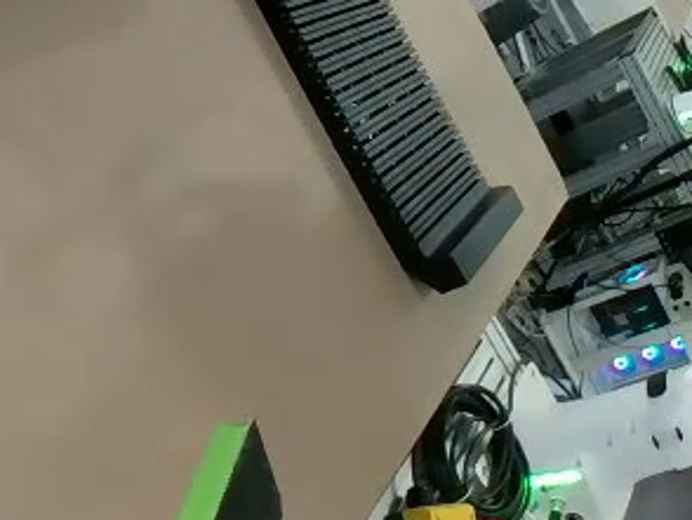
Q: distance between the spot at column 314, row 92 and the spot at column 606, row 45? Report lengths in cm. 236.0 centimeters
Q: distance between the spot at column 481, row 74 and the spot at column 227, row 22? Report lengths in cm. 42.1 centimeters
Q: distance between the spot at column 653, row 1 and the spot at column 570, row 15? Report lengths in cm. 123.3 centimeters
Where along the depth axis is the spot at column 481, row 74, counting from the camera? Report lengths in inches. 38.7 inches
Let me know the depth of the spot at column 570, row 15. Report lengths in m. 3.361 meters
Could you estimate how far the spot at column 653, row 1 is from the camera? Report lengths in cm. 217.0 centimeters
